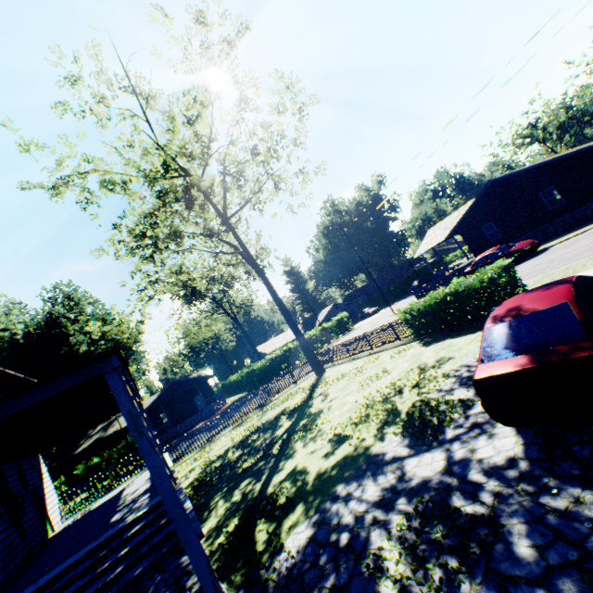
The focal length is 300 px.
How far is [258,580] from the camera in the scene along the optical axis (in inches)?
189

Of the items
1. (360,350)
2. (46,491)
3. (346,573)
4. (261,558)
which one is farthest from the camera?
(360,350)

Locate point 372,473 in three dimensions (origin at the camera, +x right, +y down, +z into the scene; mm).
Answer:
(1518, 3549, 5961)

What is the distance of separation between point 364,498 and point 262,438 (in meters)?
8.81

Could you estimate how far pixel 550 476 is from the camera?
12.2 feet

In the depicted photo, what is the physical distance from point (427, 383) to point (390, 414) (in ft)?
5.26

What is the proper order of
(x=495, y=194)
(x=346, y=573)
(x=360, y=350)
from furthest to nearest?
1. (x=495, y=194)
2. (x=360, y=350)
3. (x=346, y=573)

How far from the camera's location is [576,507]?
126 inches

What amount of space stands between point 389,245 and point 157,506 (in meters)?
77.4

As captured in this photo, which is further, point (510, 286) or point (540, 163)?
point (540, 163)

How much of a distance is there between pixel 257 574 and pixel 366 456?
9.98ft

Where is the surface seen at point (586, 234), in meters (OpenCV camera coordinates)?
(16.85, -3.58, 17.25)

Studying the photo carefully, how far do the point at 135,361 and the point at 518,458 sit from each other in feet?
266

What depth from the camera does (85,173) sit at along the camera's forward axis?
699 inches

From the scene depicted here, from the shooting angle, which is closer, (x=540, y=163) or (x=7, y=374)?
(x=7, y=374)

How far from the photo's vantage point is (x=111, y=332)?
61219 mm

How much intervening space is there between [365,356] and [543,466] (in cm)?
1498

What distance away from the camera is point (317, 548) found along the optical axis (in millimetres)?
4777

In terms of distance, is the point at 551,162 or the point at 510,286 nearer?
the point at 510,286

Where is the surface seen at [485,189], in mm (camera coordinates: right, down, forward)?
(16803, -9537, 26422)

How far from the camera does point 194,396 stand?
46.1 m

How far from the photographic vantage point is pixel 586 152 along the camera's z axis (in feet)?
74.8

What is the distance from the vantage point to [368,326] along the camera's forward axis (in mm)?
37250
